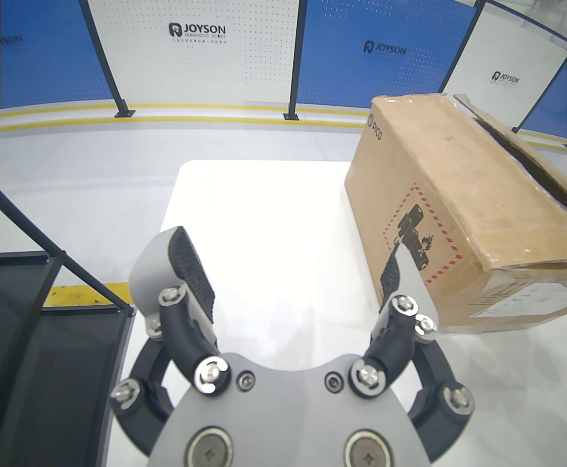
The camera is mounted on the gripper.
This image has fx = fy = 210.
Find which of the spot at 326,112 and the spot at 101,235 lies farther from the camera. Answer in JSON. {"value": "spot at 326,112"}
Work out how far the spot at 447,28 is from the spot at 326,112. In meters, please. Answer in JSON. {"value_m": 1.17}
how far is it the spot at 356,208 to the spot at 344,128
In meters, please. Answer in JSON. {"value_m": 1.94}
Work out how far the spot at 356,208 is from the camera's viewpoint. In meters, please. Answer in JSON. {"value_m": 0.37}
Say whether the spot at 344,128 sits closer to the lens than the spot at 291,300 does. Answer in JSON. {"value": false}
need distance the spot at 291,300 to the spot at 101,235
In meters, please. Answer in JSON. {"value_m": 1.20}
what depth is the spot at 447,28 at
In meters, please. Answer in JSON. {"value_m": 1.54}
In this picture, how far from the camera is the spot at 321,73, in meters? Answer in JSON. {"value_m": 1.79}
